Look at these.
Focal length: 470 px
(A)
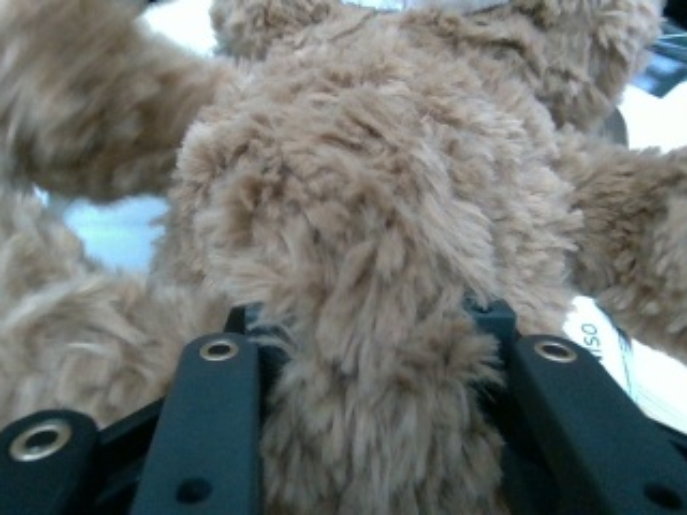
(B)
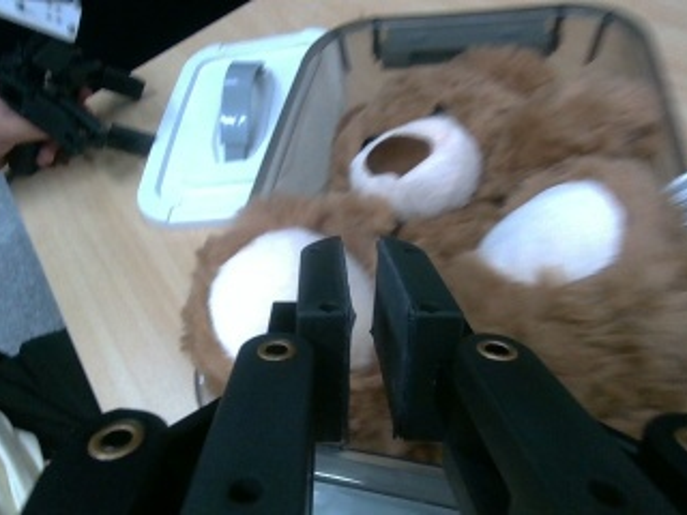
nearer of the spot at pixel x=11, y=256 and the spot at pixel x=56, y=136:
spot at pixel x=56, y=136
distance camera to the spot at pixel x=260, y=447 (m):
0.052
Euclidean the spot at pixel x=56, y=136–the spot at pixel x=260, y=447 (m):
0.414
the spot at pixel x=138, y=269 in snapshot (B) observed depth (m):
0.353
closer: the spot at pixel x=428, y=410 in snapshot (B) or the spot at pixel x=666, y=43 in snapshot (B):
spot at pixel x=428, y=410 in snapshot (B)
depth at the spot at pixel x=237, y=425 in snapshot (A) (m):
0.056
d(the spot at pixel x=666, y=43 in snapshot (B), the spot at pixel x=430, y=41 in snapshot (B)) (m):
0.245
